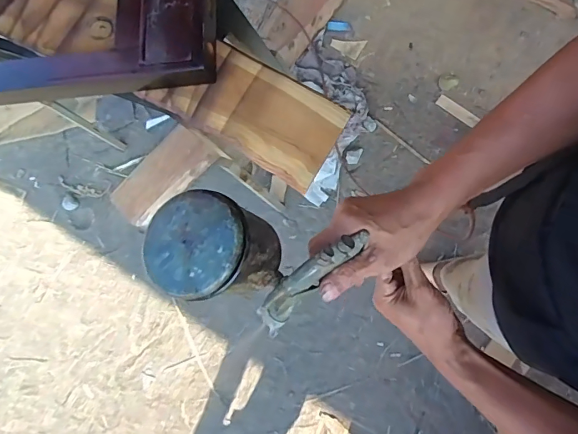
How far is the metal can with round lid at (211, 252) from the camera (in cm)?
35.0
